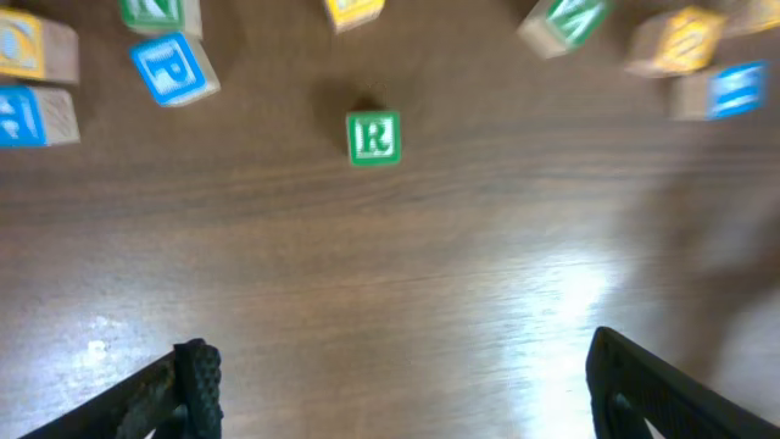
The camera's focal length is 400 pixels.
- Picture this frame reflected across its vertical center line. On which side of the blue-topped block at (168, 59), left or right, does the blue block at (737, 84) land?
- Left
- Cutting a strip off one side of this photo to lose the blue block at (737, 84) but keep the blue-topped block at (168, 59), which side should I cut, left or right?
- Right
